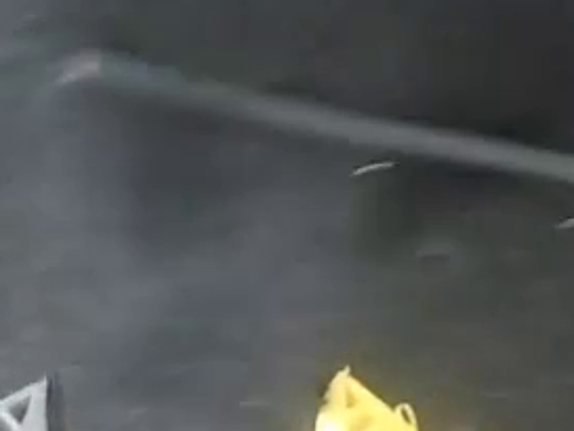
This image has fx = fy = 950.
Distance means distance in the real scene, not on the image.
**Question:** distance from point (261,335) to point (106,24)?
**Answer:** approximately 5.9 cm

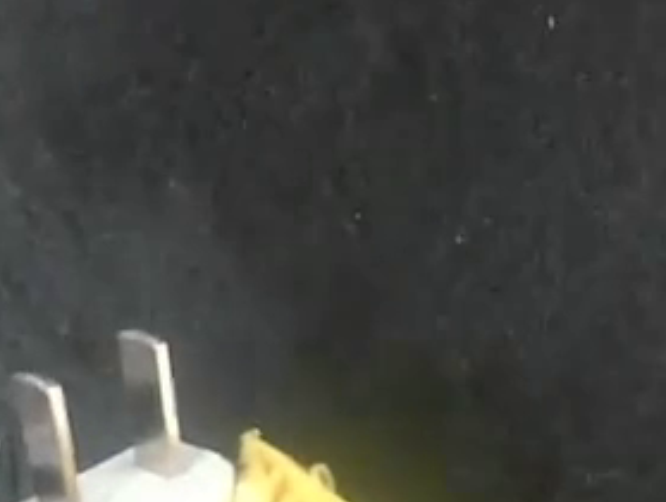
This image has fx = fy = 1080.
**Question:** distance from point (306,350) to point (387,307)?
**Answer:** approximately 1.4 cm

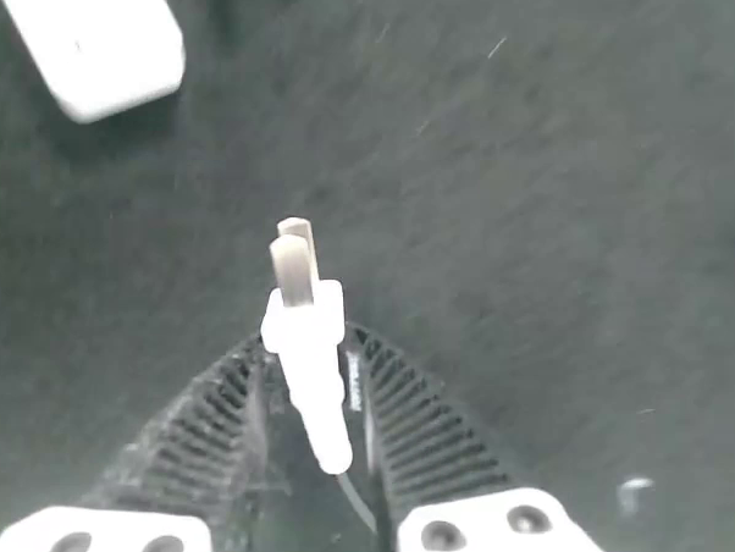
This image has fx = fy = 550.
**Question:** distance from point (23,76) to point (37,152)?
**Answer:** approximately 1.8 cm

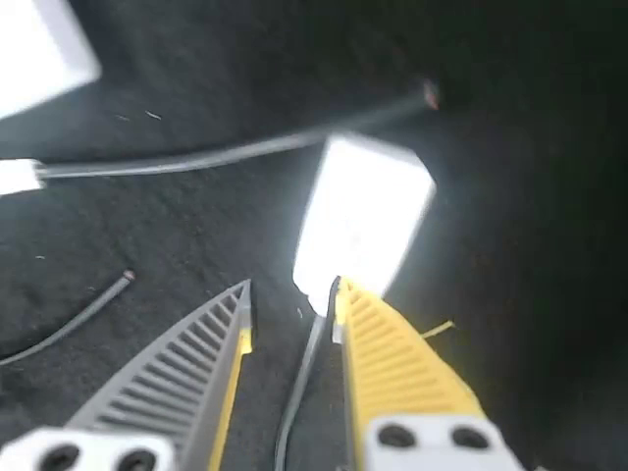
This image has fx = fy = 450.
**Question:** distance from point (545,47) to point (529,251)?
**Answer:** approximately 6.6 cm

